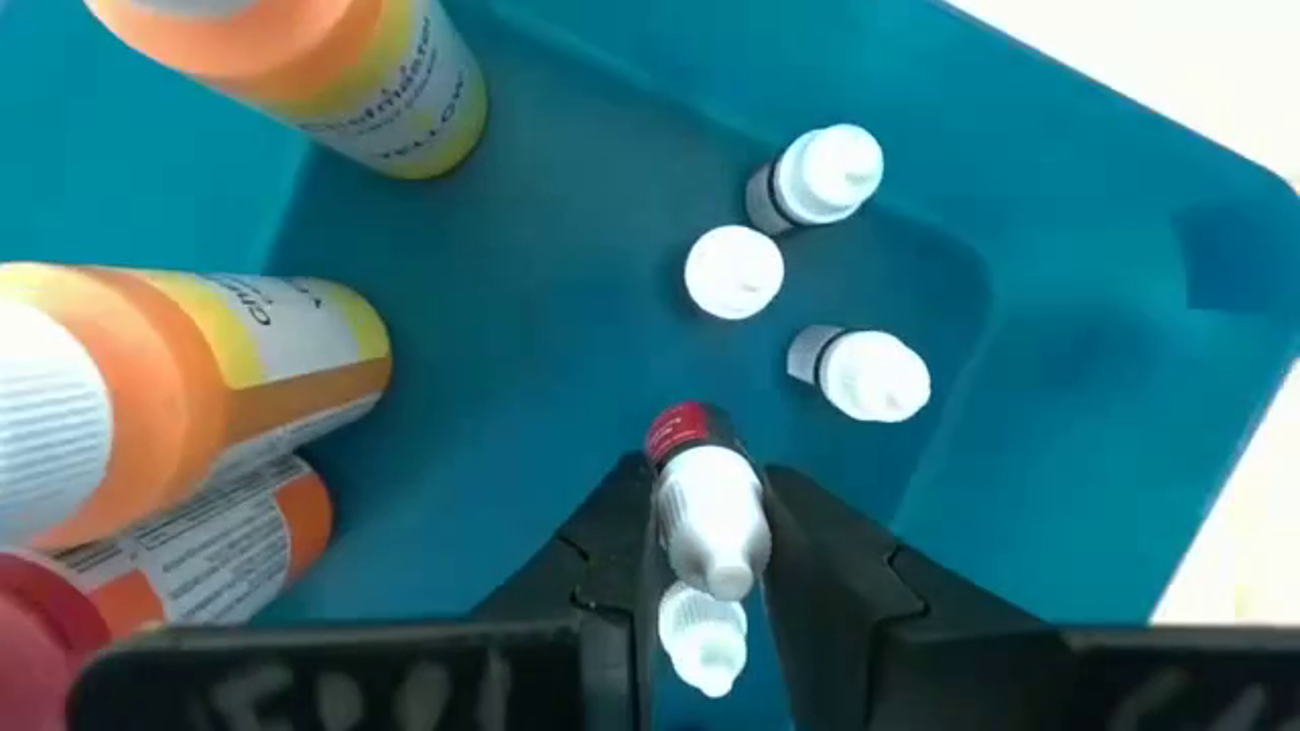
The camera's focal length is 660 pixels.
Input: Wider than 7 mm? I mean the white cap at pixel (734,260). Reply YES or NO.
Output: YES
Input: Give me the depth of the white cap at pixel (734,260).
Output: around 121 mm
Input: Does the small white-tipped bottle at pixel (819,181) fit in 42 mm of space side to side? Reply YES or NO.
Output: YES
